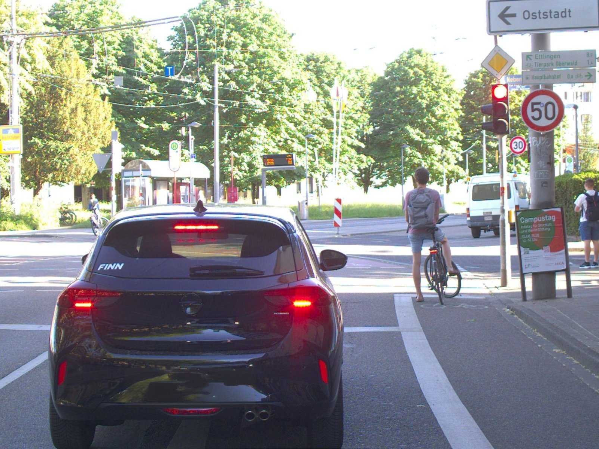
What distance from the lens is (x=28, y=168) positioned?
55620 mm

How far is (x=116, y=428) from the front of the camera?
290 inches

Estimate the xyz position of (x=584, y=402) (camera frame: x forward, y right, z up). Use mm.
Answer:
(9373, 2071, -1290)

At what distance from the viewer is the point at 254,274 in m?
7.00

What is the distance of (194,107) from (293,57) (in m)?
6.96

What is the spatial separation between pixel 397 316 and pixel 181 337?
921 cm

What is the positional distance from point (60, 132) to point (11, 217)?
8.94 meters

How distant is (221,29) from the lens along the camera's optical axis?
75.1m

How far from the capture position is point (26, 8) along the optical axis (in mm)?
55448

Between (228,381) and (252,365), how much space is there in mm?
156

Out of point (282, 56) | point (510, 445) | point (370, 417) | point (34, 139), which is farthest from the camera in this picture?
point (282, 56)

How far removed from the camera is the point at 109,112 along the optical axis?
63502 mm

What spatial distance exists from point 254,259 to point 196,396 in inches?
33.5

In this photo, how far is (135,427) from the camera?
296 inches

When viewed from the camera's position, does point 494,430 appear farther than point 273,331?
Yes

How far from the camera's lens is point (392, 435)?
27.0 feet

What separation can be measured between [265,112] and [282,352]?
70.7 metres

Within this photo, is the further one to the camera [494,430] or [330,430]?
[494,430]

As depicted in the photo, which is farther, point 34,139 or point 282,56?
point 282,56

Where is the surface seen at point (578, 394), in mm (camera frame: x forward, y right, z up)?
(9797, 2125, -1286)

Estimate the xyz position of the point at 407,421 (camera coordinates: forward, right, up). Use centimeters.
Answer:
(869, 73, -132)

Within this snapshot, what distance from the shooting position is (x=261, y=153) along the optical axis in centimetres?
7629

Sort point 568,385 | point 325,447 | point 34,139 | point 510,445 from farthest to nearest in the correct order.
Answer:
point 34,139 > point 568,385 > point 510,445 > point 325,447
